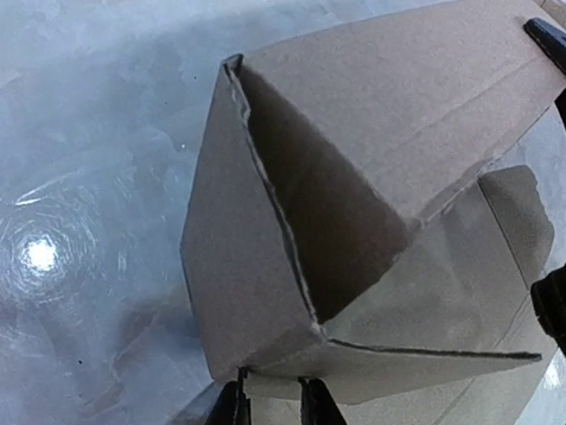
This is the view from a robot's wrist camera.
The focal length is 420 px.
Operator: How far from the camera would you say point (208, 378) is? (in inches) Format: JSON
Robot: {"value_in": 6.0}
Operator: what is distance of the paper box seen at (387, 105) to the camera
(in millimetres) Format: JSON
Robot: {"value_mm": 81}
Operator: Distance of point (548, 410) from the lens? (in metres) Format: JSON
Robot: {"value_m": 0.234}
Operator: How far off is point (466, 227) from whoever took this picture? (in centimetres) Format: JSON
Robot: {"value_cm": 22.6}
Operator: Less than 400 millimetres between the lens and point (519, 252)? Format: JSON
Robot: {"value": true}
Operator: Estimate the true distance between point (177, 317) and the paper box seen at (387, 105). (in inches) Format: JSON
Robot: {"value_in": 4.4}
